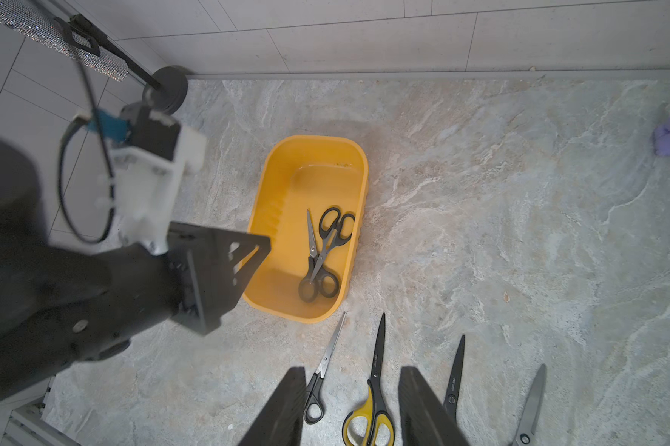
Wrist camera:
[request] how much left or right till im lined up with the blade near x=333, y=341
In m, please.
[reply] Just about 0.029 metres to the left.
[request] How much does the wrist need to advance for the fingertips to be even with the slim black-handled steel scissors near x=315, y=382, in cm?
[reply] 18.3 centimetres forward.
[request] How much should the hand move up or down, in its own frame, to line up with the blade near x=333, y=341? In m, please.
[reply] For the arm to point straight at the blade near x=333, y=341, its up/down shift in the gripper frame is 0.221 metres down.
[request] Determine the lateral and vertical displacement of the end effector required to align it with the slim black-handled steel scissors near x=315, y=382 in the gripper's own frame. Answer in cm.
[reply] Shift 5.5 centimetres to the left and 26.7 centimetres down.
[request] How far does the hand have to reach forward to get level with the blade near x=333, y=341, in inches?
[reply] 8.4 inches or so.
